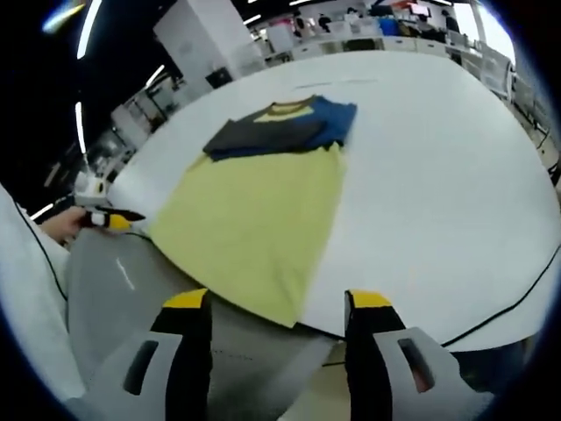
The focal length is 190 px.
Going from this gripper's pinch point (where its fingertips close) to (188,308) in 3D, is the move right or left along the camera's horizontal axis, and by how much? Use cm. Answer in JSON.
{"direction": "left", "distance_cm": 5.9}

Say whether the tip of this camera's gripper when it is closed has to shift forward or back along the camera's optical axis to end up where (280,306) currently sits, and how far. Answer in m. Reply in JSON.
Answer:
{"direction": "forward", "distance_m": 0.035}

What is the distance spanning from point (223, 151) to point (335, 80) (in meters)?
0.402

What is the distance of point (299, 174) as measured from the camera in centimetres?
24.9

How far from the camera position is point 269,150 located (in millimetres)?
317

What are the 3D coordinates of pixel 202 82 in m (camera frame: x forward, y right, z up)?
(2.473, -1.310, 2.258)

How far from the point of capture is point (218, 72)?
206.8cm

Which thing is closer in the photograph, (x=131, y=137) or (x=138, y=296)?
(x=138, y=296)

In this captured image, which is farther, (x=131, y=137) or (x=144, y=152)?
(x=131, y=137)

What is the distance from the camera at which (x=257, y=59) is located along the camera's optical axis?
201.0 centimetres

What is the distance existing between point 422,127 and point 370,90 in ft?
0.645

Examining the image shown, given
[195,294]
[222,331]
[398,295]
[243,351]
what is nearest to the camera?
[195,294]

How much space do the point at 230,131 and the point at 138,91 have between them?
5.894 m

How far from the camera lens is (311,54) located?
167.4 cm

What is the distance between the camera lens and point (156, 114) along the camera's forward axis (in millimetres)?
4161

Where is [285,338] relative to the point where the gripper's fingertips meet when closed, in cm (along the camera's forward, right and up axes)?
(1.5, -0.4, -6.2)

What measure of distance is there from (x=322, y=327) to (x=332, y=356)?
0.030 m

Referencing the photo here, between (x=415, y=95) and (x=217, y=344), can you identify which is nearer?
(x=217, y=344)

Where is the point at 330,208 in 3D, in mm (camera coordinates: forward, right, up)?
(204, 59, 4)

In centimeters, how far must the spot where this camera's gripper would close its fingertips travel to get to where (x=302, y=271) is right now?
5.0

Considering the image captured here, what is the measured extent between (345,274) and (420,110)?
340 mm

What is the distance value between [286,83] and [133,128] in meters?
5.755

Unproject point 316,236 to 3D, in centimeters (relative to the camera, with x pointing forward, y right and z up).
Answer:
(19.2, 4.1, -2.6)

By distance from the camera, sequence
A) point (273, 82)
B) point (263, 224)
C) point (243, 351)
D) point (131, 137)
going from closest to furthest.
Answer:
point (243, 351), point (263, 224), point (273, 82), point (131, 137)

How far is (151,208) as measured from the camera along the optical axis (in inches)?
16.47

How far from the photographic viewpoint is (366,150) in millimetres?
234

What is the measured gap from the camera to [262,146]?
0.326 metres
